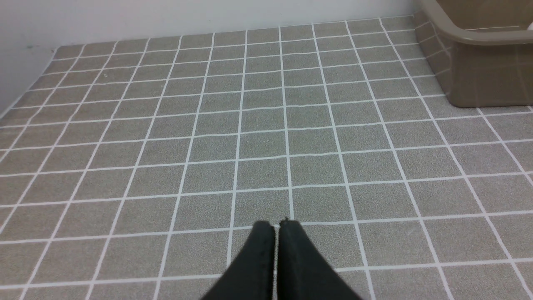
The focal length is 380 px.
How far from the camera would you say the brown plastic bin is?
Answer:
Along the camera's viewing axis, the brown plastic bin is 32.2cm out.
